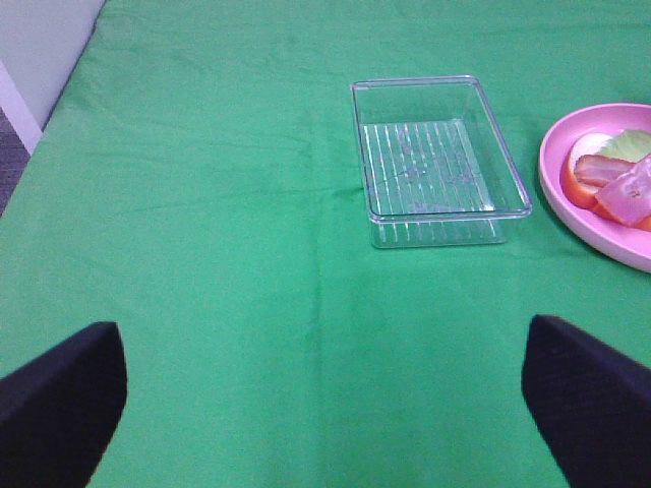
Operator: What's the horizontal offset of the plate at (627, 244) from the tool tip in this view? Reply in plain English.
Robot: For the fingers to line up with the plate at (627, 244), the hand should shift 267 mm to the right.
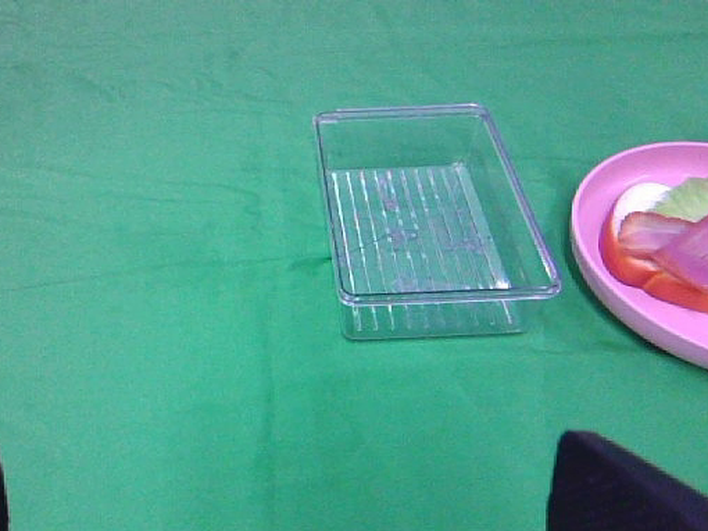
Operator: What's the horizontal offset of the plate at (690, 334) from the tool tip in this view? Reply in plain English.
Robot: For the fingers to line up with the plate at (690, 334), the hand should shift 267 mm to the right.
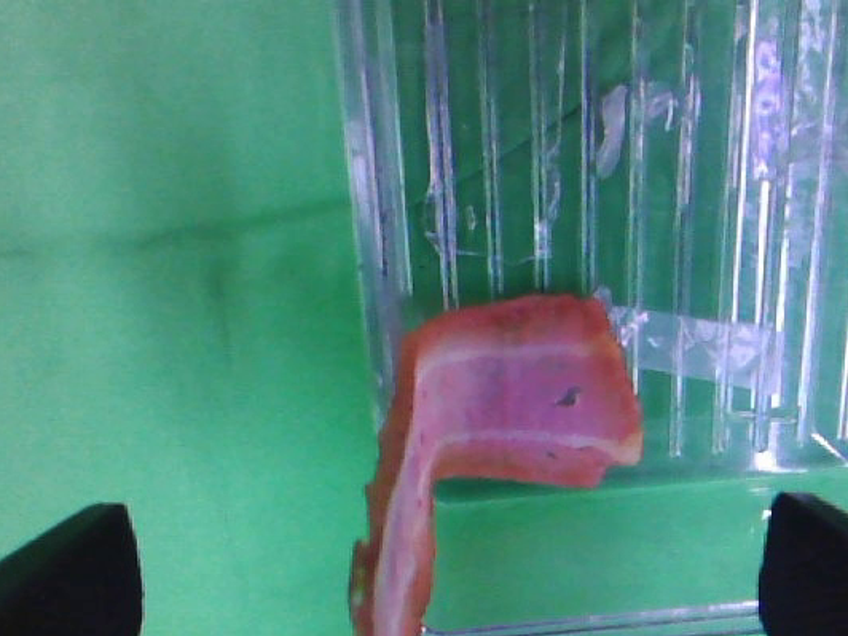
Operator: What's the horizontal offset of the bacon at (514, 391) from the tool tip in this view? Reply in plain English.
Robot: For the fingers to line up with the bacon at (514, 391), the hand should shift 17 mm to the right.
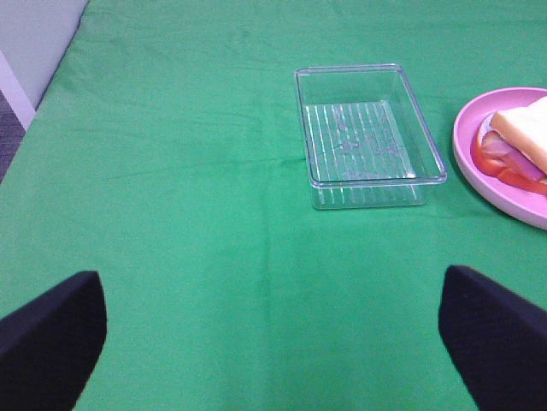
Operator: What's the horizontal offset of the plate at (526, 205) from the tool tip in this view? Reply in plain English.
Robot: For the fingers to line up with the plate at (526, 205), the hand should shift 267 mm to the right.
